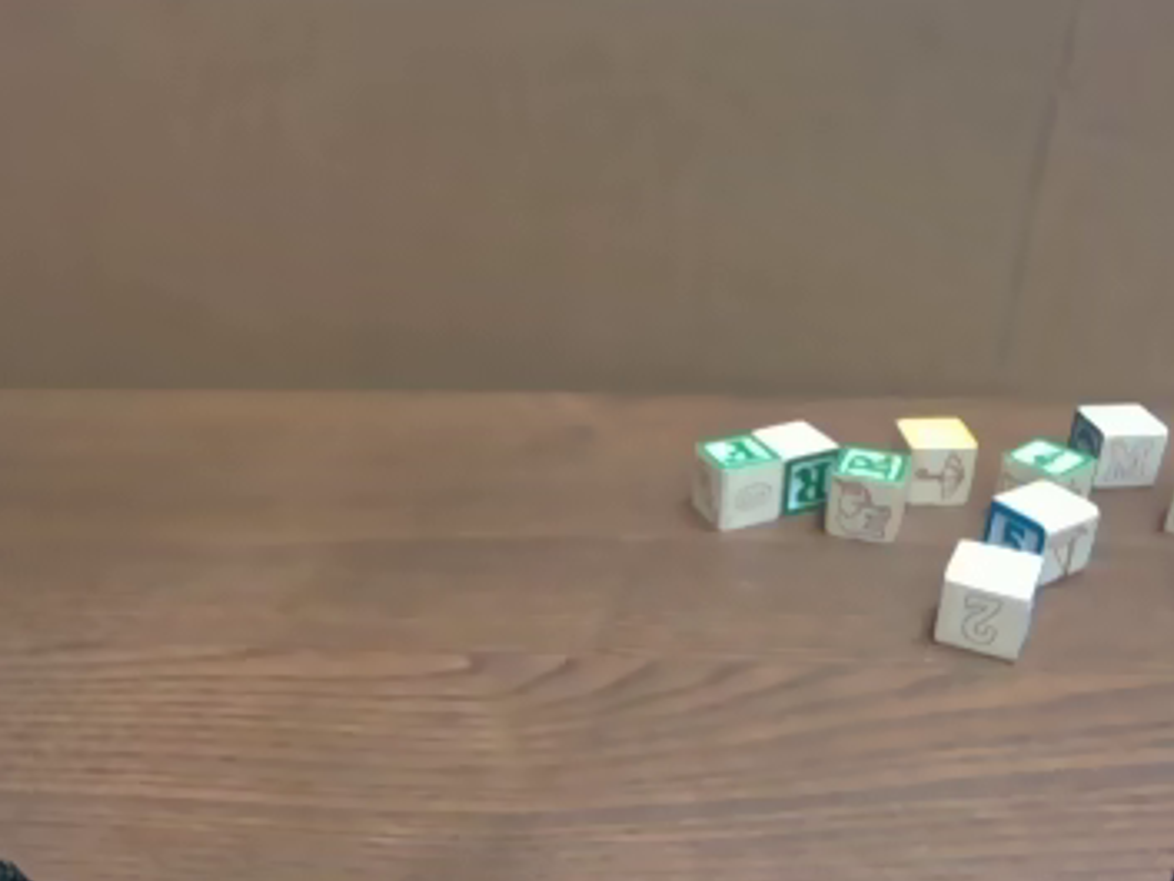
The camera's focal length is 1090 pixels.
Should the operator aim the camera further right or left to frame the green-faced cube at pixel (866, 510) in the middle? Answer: right
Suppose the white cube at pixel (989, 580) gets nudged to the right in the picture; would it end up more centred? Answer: no
